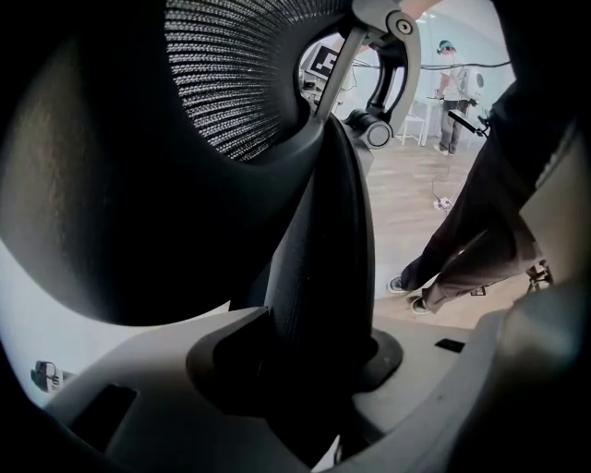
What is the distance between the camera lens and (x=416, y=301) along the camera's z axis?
2.398 ft

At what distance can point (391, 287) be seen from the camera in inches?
33.58
